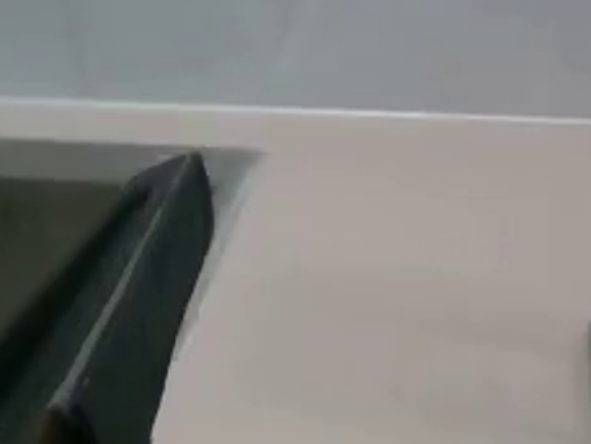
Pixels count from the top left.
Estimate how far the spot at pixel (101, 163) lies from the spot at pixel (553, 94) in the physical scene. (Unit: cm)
around 42 cm
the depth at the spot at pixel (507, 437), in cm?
around 47 cm
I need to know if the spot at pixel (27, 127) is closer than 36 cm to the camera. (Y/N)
N
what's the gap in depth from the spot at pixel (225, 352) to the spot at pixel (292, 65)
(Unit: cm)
around 28 cm
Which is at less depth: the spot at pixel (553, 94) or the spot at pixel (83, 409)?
the spot at pixel (83, 409)
